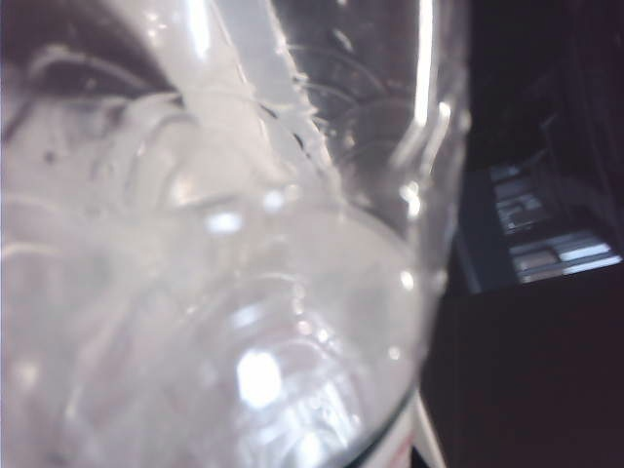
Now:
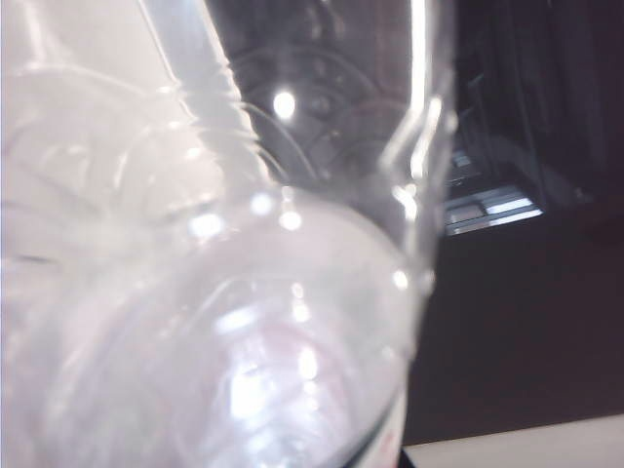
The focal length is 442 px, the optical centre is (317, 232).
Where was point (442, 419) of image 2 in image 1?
out of view
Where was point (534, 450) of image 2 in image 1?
out of view
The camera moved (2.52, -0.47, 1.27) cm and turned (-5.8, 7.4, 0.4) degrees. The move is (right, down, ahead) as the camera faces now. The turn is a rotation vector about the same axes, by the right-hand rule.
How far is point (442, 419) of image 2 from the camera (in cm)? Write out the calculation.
Same point in image 1: out of view, so can't triangulate
Depth ≈ 60.6 cm
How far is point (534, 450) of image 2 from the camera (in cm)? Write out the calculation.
Same point in image 1: out of view, so can't triangulate
Depth ≈ 55.6 cm
